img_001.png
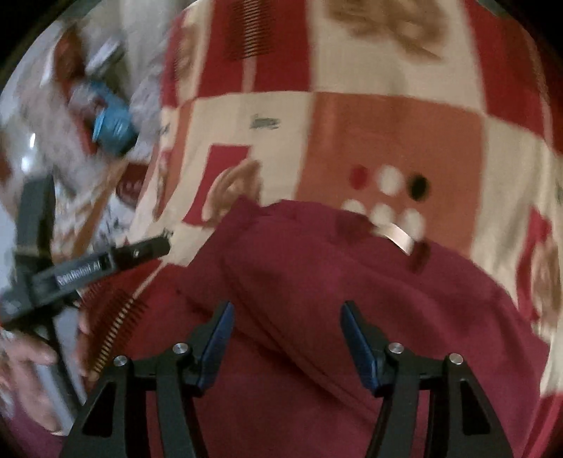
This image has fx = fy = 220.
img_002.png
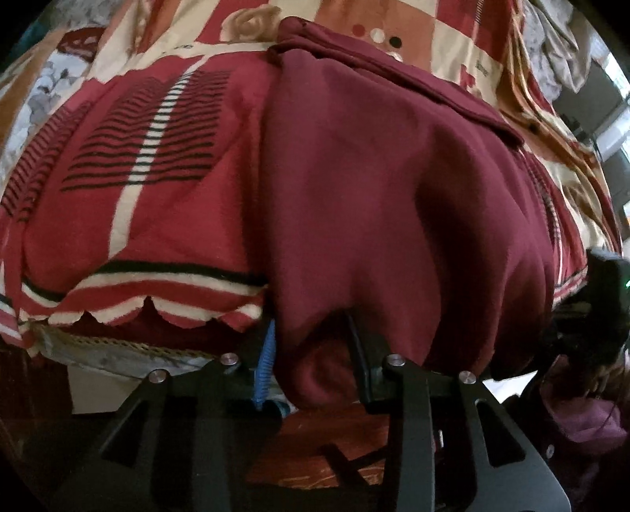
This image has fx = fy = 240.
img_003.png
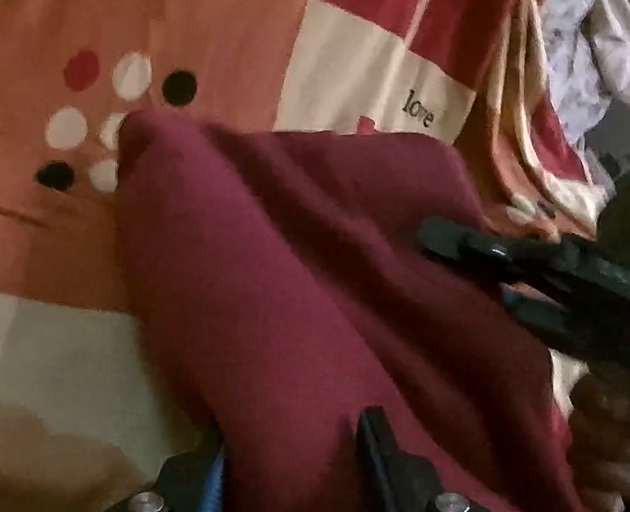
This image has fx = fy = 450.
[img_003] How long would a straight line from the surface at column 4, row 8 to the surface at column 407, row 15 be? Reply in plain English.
37.5 centimetres

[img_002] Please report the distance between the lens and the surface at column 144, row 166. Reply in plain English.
It's 11.8 centimetres away.

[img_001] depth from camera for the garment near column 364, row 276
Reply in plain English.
The camera is 18.8 centimetres from the garment near column 364, row 276.

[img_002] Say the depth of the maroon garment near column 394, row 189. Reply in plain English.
Roughly 14.2 centimetres.

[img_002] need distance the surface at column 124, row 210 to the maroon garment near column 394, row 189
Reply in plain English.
I get 16.2 centimetres.

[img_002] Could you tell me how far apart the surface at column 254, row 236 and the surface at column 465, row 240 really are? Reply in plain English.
I'd say 12.3 centimetres.

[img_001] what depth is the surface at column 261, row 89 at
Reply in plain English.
The depth is 28.8 centimetres.

